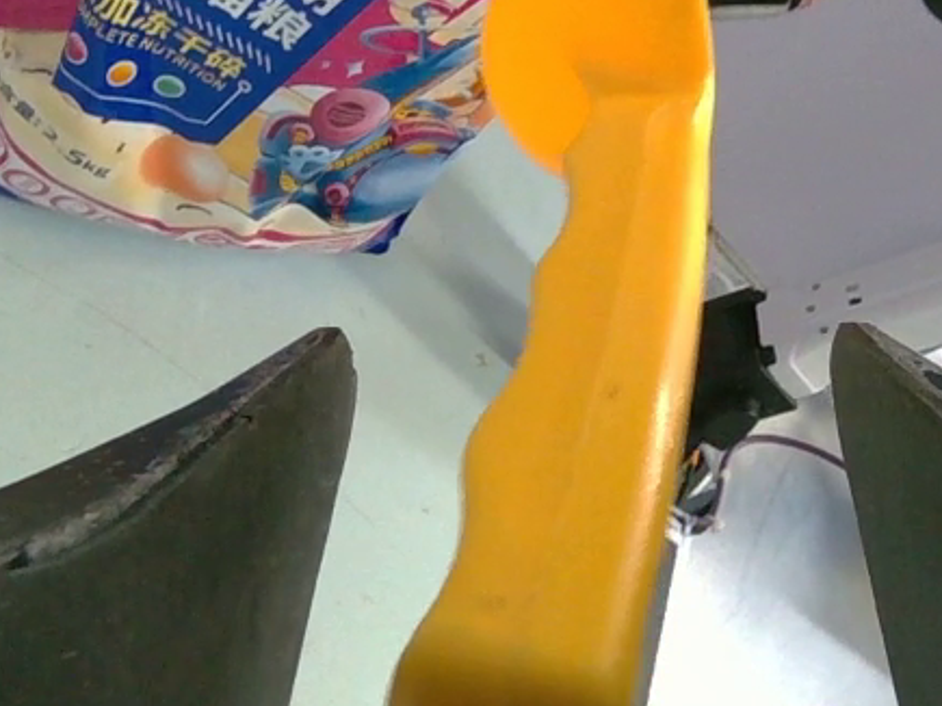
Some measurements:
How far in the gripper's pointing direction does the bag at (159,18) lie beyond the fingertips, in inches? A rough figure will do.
around 8 in
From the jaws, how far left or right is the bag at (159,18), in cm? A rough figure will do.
left by 16 cm
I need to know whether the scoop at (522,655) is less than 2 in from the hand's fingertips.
no
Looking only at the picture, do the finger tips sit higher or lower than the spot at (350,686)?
higher
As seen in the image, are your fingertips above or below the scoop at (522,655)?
above
